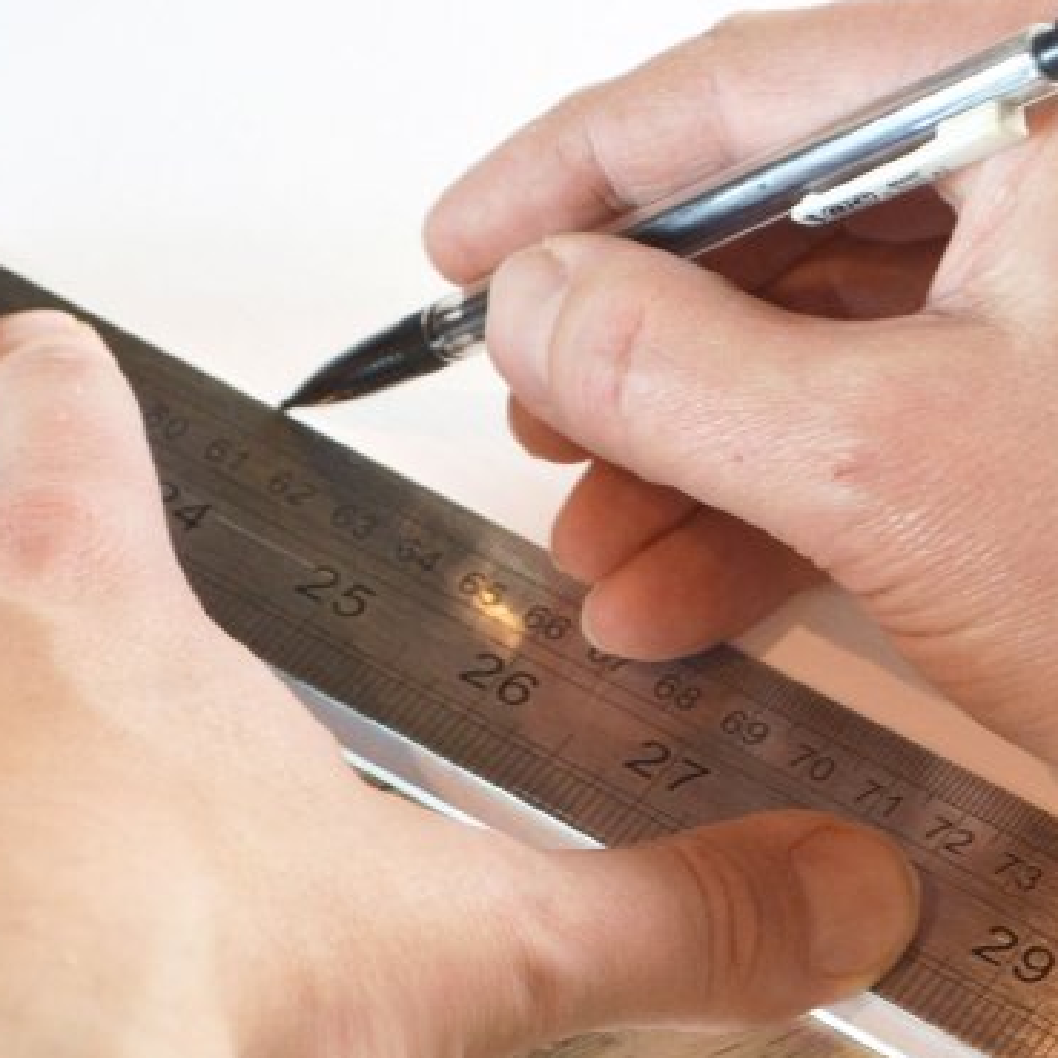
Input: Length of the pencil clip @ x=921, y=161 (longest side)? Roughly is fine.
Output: approx. 3 centimetres
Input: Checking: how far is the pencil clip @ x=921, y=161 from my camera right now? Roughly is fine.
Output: approx. 50 centimetres
